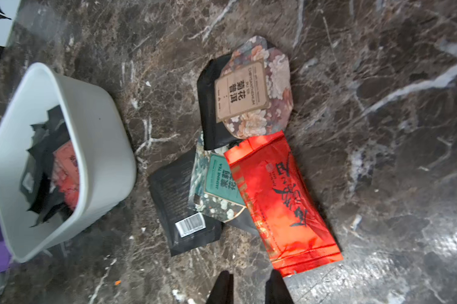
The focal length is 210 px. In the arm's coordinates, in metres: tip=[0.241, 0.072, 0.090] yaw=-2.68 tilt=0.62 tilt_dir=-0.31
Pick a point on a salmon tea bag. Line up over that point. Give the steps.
Salmon tea bag: at (299, 242)
Going straight down, the gripper lands at: (289, 226)
Error right in the image ≈ 0.006 m
Error up in the image ≈ -0.012 m
Image right, in the arm's axes = (cos(yaw), sin(yaw)) = (cos(-2.68), sin(-2.68)) = (-0.895, -0.445)
Image up, in the arm's axes = (-sin(yaw), cos(yaw)) = (0.445, -0.895)
Move = error right × image right + error up × image up = 0.006 × (-0.895, -0.445) + (-0.012) × (0.445, -0.895) = (-0.011, 0.008) m
Goal = tip + move = (0.241, 0.072) + (-0.011, 0.008) = (0.230, 0.080) m
Distance to move = √((-0.011)² + 0.008²) = 0.014 m
Lined up already (within 0.02 m)? 0.014 < 0.02, so yes
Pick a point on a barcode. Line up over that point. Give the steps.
Barcode: at (191, 224)
Going straight down, the gripper lands at: (289, 226)
Error right in the image ≈ -0.108 m
Error up in the image ≈ -0.019 m
Image right, in the arm's axes = (cos(yaw), sin(yaw)) = (cos(-2.68), sin(-2.68)) = (-0.895, -0.445)
Image up, in the arm's axes = (-sin(yaw), cos(yaw)) = (0.445, -0.895)
Move = error right × image right + error up × image up = -0.108 × (-0.895, -0.445) + (-0.019) × (0.445, -0.895) = (0.088, 0.065) m
Goal = tip + move = (0.241, 0.072) + (0.088, 0.065) = (0.329, 0.137) m
Distance to move = √(0.088² + 0.065²) = 0.109 m
Lined up already (within 0.02 m)? 0.109 ≥ 0.02, so no
